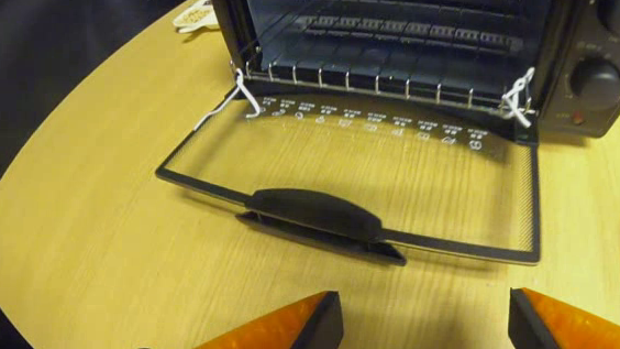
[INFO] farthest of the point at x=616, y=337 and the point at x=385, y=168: the point at x=385, y=168
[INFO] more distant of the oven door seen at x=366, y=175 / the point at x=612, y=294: the oven door seen at x=366, y=175
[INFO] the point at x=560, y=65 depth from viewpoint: 19 centimetres
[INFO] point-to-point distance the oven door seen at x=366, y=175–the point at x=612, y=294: 21 centimetres
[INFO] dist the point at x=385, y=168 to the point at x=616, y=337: 22 centimetres
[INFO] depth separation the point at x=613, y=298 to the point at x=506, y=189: 8 centimetres
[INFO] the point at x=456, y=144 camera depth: 28 centimetres
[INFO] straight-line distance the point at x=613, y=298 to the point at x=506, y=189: 13 centimetres
